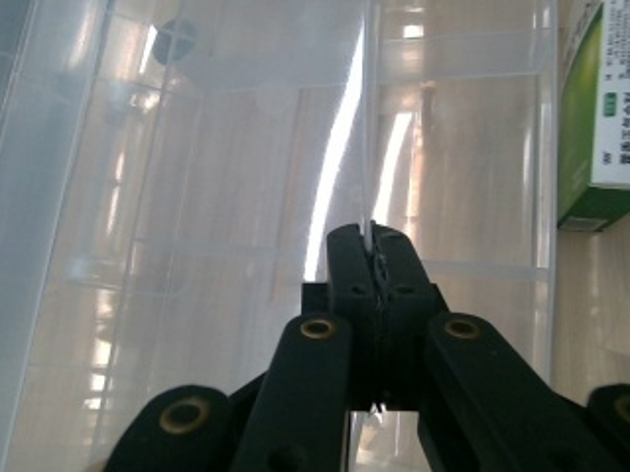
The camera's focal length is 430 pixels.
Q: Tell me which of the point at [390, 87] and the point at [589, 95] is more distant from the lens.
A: The point at [390, 87].
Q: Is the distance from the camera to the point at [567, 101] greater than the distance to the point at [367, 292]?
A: yep
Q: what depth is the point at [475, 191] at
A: About 11.4in from the camera.
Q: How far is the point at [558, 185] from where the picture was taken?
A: Approximately 10.4in.
